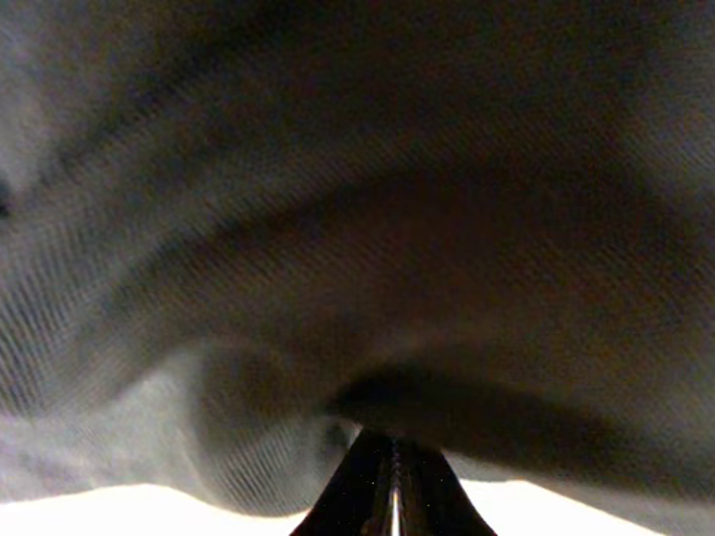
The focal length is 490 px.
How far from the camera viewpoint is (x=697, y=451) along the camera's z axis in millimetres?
83

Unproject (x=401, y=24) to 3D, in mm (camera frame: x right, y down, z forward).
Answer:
(6, -35, 69)

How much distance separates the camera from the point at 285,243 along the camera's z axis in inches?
3.10

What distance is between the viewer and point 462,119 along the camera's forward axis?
0.073m

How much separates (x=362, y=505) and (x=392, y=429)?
0.028 meters

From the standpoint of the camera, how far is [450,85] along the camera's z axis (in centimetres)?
7.2

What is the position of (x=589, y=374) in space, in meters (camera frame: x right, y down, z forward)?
(0.040, 0.018, 0.081)

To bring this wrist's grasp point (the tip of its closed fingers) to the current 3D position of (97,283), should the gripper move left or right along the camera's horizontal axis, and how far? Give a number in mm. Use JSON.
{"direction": "left", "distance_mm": 51}

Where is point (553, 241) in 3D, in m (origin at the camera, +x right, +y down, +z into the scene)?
(0.032, -0.004, 0.076)

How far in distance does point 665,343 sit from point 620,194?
0.086 ft

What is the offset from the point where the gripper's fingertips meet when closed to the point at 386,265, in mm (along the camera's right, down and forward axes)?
(-2, -35, -17)

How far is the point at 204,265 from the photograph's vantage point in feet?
0.268

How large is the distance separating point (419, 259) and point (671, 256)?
41mm

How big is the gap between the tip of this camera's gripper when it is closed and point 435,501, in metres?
0.035

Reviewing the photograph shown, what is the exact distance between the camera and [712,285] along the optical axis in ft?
0.245

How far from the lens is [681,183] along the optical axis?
0.241 ft

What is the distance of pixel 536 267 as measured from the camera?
7.7cm

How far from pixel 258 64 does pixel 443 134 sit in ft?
0.099

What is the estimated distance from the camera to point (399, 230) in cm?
7.7

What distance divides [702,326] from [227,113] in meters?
0.084
